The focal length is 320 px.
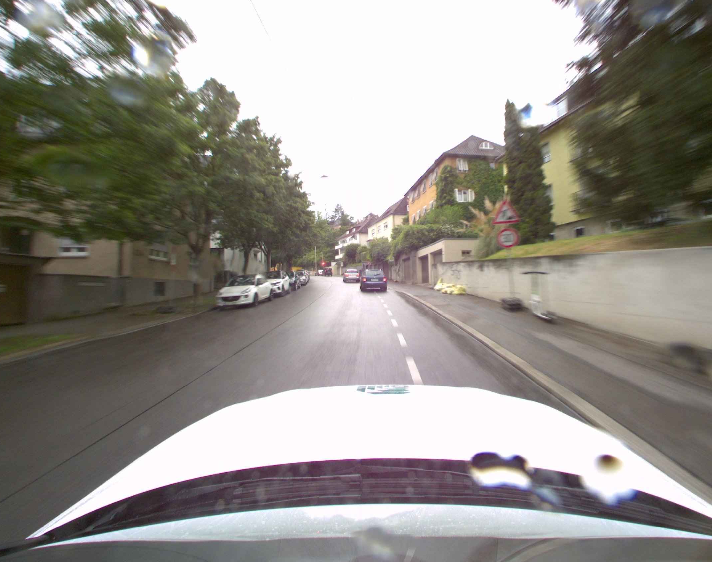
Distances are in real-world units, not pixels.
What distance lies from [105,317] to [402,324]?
11.8 m

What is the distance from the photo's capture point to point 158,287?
19210 mm

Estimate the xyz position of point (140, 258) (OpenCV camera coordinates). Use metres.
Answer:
(-10.81, -1.19, 17.10)

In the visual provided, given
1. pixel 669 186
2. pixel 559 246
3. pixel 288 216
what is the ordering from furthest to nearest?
pixel 288 216 > pixel 559 246 > pixel 669 186

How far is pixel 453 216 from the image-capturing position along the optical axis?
28796mm

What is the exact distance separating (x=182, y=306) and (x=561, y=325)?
15499mm

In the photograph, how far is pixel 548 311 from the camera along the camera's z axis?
7.89 meters

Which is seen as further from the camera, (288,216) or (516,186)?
(288,216)

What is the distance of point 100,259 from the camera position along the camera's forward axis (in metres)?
16.3

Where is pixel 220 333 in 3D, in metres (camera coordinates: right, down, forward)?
(-3.33, 1.28, 8.34)

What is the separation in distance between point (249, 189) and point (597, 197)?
41.9 ft

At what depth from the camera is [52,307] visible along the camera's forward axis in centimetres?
1268

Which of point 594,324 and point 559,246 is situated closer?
point 594,324

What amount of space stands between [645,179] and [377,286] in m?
16.4

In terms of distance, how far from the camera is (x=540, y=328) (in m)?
6.48

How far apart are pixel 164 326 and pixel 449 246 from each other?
16.2 m

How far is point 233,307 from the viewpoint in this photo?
1455 cm

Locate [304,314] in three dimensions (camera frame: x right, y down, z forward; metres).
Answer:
(-1.63, 1.05, 10.64)

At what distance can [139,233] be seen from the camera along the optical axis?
12311 mm

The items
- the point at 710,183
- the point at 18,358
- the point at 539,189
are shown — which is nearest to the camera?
the point at 710,183

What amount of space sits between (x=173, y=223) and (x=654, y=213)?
15.4 metres

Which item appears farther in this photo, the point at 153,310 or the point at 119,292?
the point at 119,292

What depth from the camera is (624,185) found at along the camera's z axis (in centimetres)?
577
